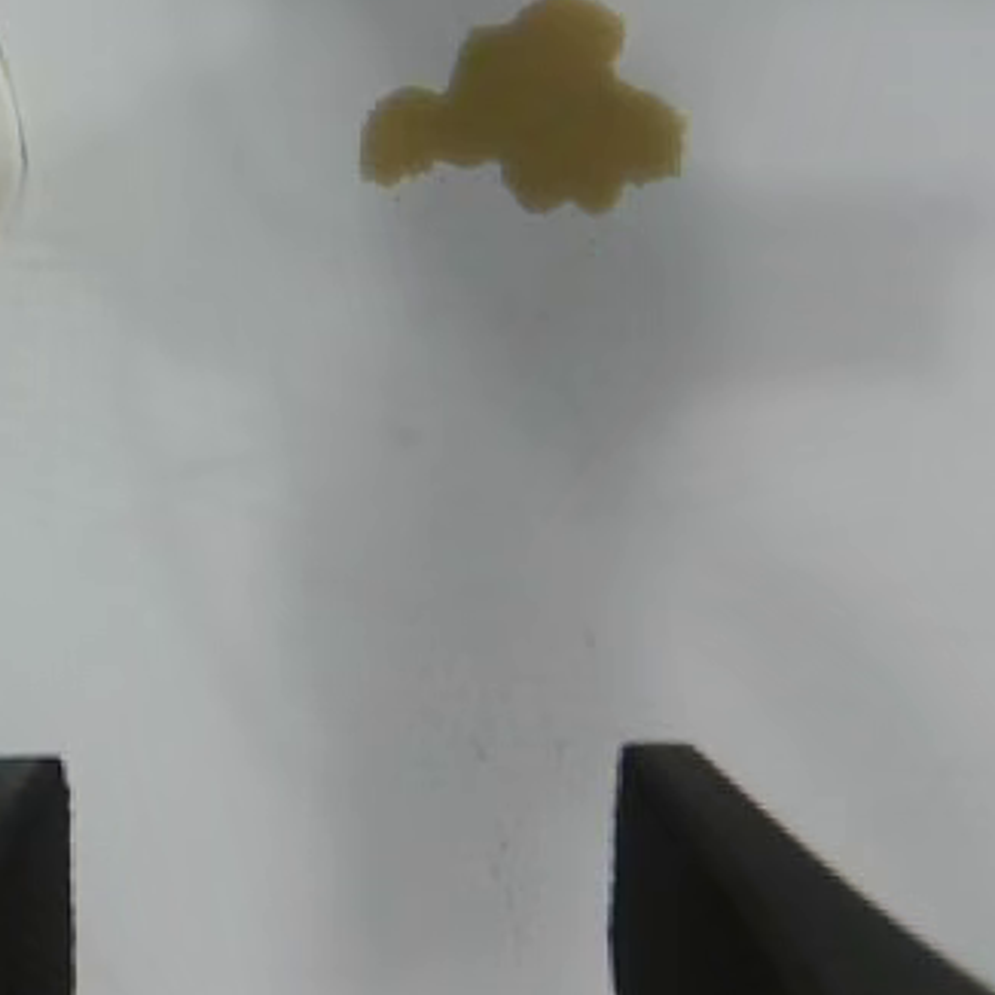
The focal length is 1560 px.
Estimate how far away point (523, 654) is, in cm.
31.3
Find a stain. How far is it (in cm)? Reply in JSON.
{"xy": [535, 102], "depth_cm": 29.7}
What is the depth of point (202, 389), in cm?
34.3
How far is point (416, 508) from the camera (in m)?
0.321
